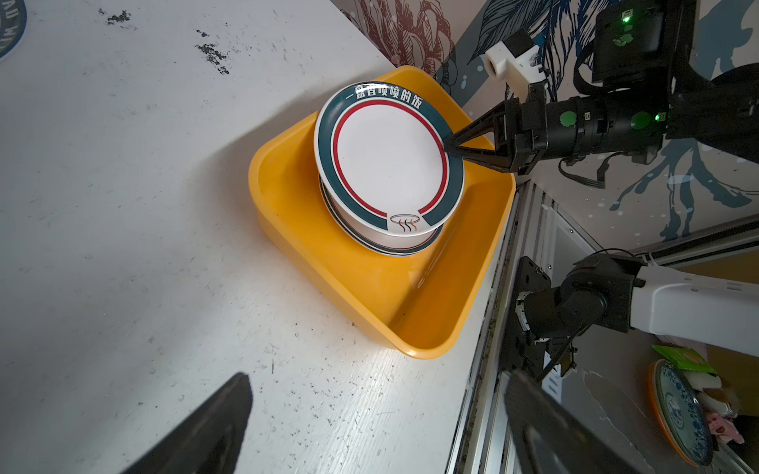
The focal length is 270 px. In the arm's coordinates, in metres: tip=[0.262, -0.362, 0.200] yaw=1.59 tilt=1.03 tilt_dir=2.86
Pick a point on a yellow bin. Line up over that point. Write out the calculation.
Yellow bin: pixel (407, 298)
Spot straight below the gripper: (283, 387)
Gap right in the image: about 0.135 m
Gap up in the image: about 0.088 m
Image right, in the arm's axes = (cos(yaw), sin(yaw)) = (cos(1.59), sin(1.59)) = (-0.019, 1.000)
Image up, in the arm's axes = (-sin(yaw), cos(yaw)) = (-1.000, -0.019)
Move = gap right * image right + gap up * image up = 0.135 * (-0.019, 1.000) + 0.088 * (-1.000, -0.019) = (-0.091, 0.133) m
New position = tip + move = (0.262, -0.362) + (-0.091, 0.133) = (0.171, -0.229) m
Length of the move = sqrt((-0.091)^2 + 0.133^2) = 0.161 m
Already lined up (within 0.02 m)? 0.161 >= 0.02, so no
